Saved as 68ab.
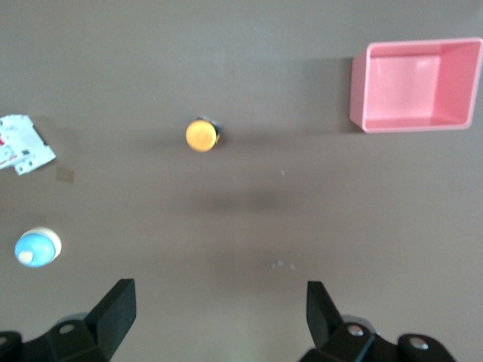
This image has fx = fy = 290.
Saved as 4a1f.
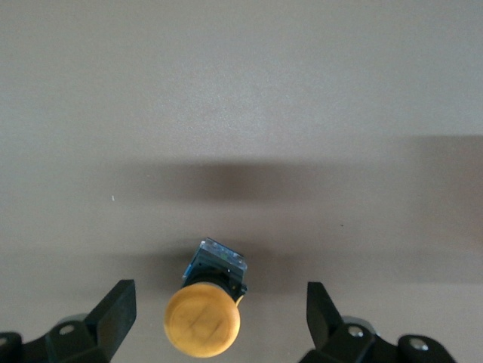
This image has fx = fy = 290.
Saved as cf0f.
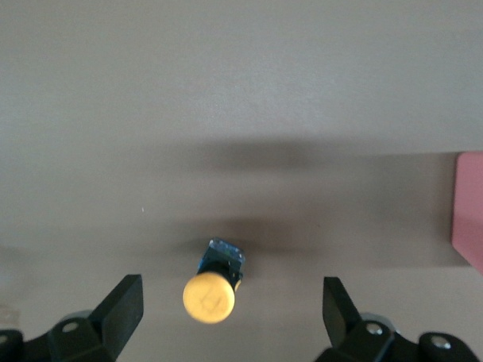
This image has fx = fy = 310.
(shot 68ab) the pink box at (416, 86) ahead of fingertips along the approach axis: 29.1 centimetres.
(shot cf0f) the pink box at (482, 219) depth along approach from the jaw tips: 7.8 centimetres.
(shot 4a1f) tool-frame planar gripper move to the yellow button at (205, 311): 0.8 centimetres to the left, 0.1 centimetres down.
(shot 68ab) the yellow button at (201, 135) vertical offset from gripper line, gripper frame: 9.5 centimetres up.
